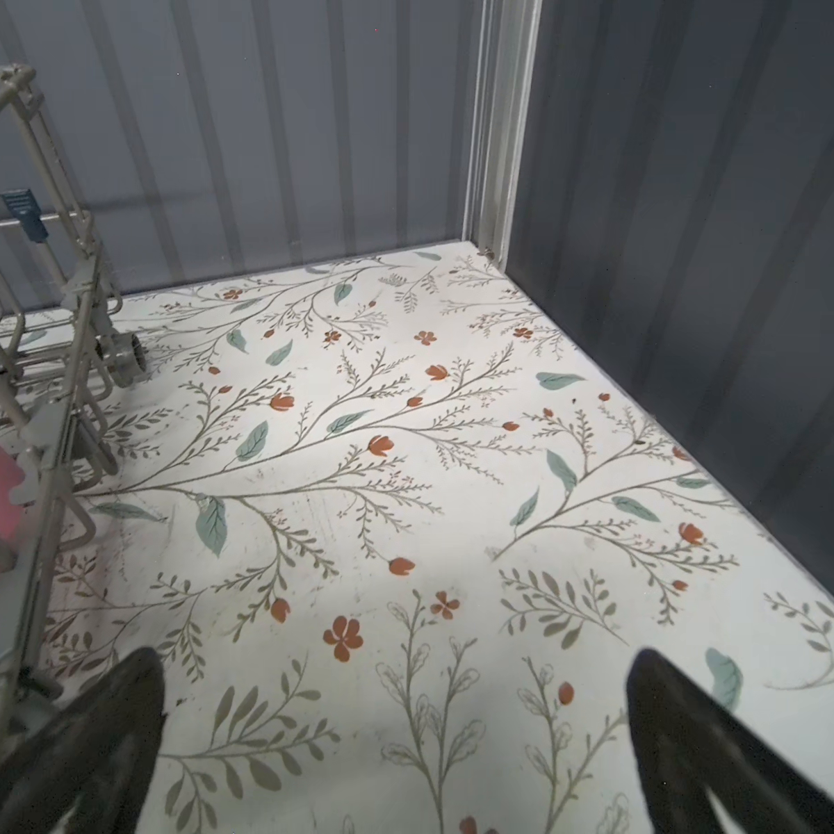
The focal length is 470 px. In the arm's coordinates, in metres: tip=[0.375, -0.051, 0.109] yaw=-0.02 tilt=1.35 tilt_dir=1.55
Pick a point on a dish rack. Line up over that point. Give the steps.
Dish rack: pixel (55, 432)
Spot straight below the gripper: (391, 808)
Error right in the image ≈ -0.119 m
Error up in the image ≈ 0.084 m
Image right, in the arm's axes = (cos(yaw), sin(yaw)) = (cos(-0.02), sin(-0.02)) = (1.000, -0.020)
Image up, in the arm's axes = (-sin(yaw), cos(yaw)) = (0.020, 1.000)
Move = error right × image right + error up × image up = -0.119 × (1.000, -0.020) + 0.084 × (0.020, 1.000) = (-0.117, 0.086) m
Target = tip + move = (0.375, -0.051) + (-0.117, 0.086) = (0.258, 0.035) m
Length of the move = √((-0.117)² + 0.086²) = 0.145 m
Lined up already (within 0.02 m)? 0.145 ≥ 0.02, so no
